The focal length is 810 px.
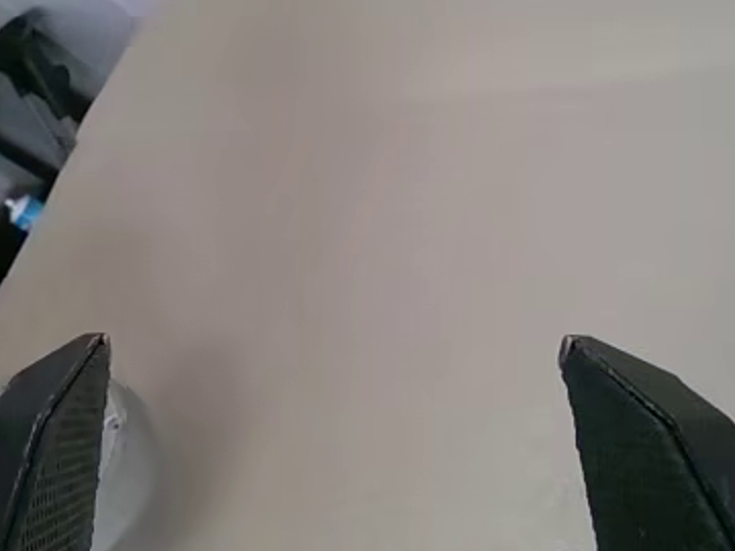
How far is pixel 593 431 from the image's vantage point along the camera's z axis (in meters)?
0.105

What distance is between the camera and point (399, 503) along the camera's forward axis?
276 millimetres

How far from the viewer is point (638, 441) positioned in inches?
3.61

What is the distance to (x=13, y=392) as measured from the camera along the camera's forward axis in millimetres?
88

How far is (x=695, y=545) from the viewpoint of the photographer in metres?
0.080

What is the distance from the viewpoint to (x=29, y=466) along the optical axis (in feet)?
0.243

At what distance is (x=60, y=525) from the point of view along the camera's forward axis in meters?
0.079
